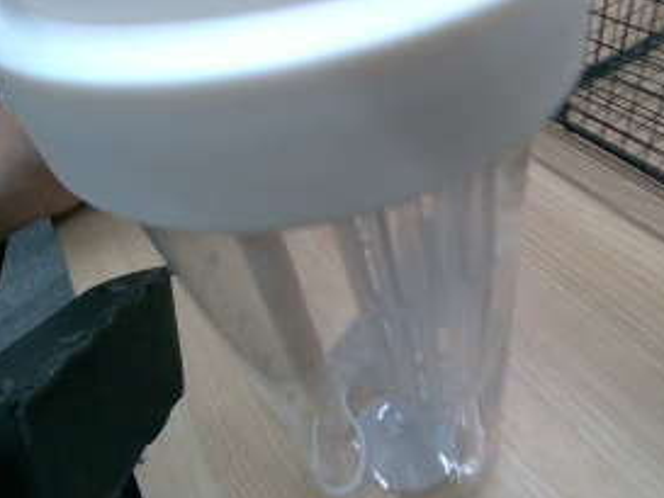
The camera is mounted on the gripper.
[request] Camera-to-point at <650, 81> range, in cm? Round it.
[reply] 30cm.
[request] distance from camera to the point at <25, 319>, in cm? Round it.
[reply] 113cm.
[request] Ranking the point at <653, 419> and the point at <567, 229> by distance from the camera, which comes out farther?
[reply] The point at <567, 229>.
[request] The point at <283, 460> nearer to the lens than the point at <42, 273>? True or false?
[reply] True.
